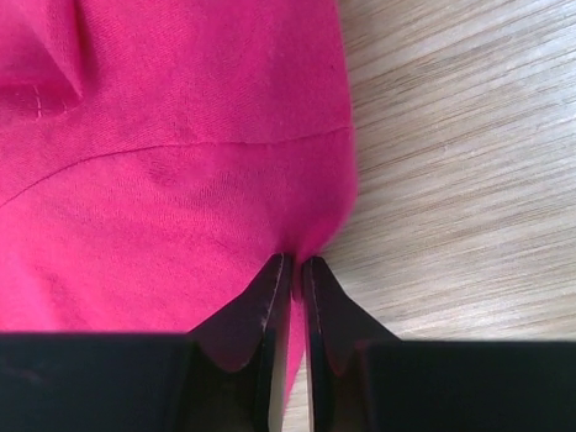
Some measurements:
### What's the camera depth reading for point (179, 261)?
a. 16.2 centimeters
b. 8.3 centimeters
c. 31.9 centimeters
d. 62.7 centimeters
a.

### From where the camera sits, does point (395, 277) lie nearer than point (289, 16)?
a. Yes
b. No
b.

### Point (410, 296) — depth?
a. 14.9 centimeters
b. 25.1 centimeters
c. 8.9 centimeters
d. 5.3 centimeters
a.

